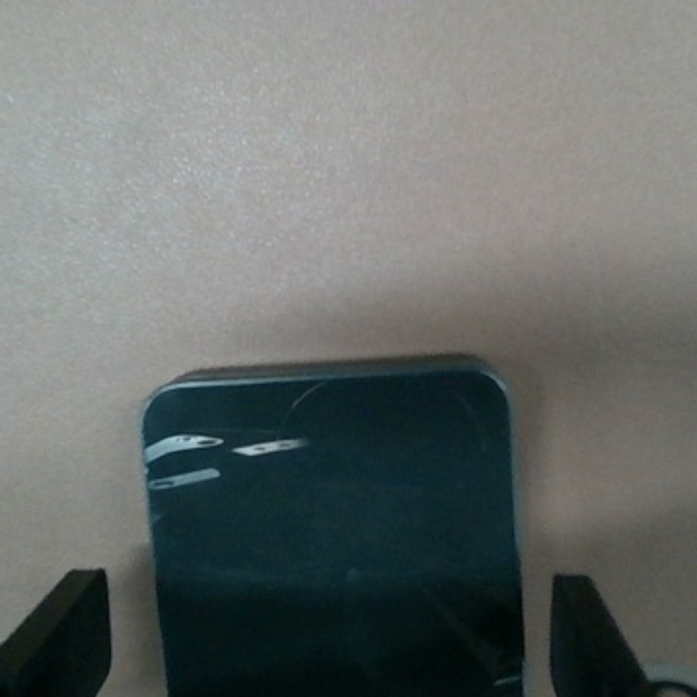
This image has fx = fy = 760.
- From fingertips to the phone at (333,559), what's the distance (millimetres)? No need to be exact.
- Roughly 19 millimeters
